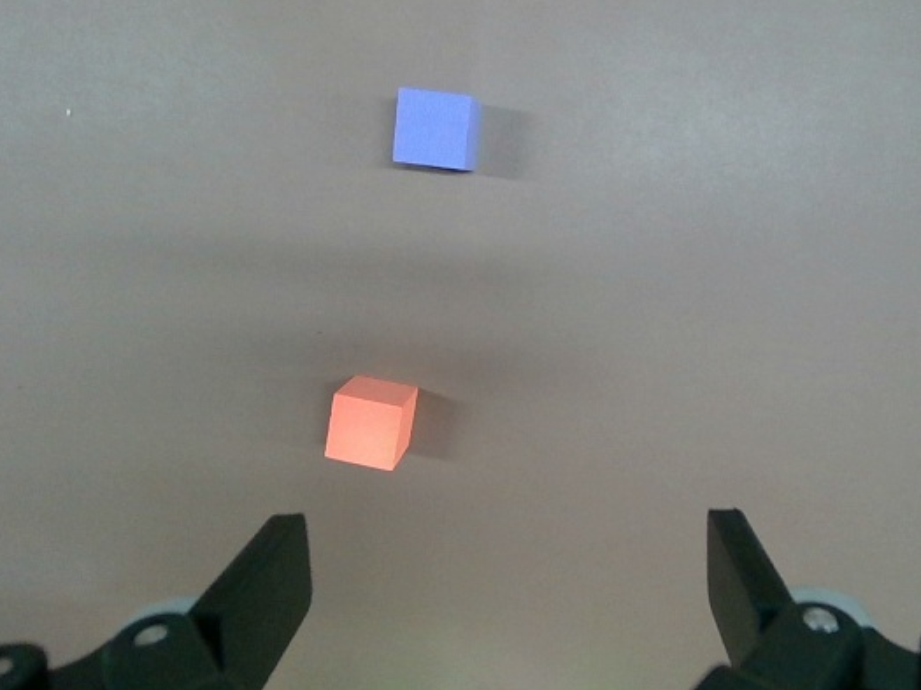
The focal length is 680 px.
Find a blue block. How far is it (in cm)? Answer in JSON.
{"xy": [437, 123], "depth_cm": 55.4}
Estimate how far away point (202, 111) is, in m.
0.62
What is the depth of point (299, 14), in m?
0.60
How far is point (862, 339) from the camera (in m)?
0.62
